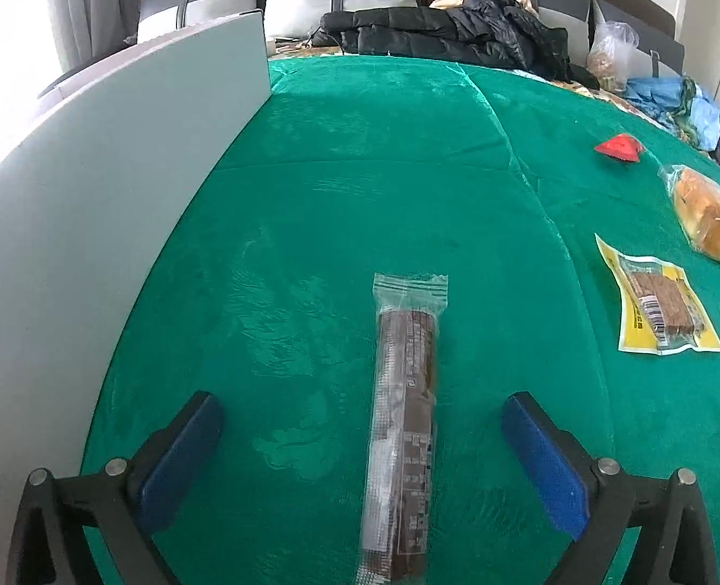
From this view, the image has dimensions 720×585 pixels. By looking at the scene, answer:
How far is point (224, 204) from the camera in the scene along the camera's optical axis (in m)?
0.177

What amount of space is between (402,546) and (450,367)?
66 mm

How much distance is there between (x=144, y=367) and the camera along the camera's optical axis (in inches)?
4.52

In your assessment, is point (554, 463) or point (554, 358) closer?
point (554, 463)

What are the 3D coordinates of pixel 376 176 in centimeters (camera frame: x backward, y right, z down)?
(-19.0, 1.0, -7.0)

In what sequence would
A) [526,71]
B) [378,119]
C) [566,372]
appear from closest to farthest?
[566,372], [378,119], [526,71]

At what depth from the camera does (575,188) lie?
7.69 inches

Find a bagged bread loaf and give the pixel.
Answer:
[710, 221]

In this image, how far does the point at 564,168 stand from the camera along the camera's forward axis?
21.3 cm

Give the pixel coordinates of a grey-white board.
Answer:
(61, 232)

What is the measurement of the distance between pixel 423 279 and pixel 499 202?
8.1cm

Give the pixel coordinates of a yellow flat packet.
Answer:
[659,305]

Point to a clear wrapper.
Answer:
(404, 436)

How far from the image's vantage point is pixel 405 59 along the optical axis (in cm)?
38.8

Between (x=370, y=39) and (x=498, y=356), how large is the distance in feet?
2.779

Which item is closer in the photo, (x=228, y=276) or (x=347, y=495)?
(x=347, y=495)

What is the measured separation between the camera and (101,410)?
101 millimetres

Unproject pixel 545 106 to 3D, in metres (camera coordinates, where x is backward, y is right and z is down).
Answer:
(-0.304, 0.221, -0.224)

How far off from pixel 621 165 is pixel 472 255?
0.809 feet

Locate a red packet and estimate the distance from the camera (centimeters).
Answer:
[619, 149], 21.1 centimeters

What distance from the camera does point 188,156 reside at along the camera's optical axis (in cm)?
16.8

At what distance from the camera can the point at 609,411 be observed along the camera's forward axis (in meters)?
0.101
